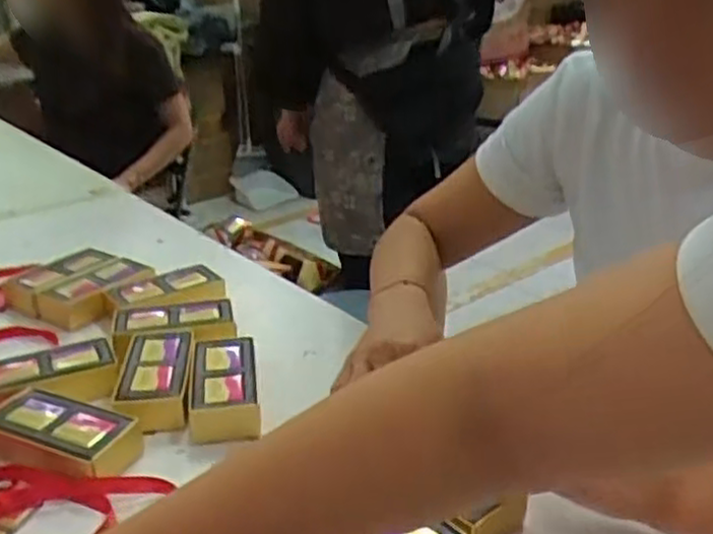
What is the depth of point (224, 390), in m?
0.630
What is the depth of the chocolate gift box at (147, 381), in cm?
65.7
